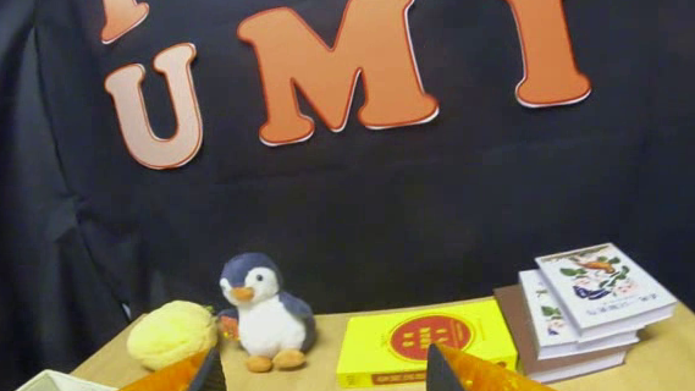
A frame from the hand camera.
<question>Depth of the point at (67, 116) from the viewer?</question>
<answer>Somewhere near 95.5 cm.</answer>
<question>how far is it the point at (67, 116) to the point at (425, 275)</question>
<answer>Somewhere around 109.8 cm.</answer>
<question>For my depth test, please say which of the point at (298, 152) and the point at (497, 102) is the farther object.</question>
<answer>Farther: the point at (298, 152)</answer>
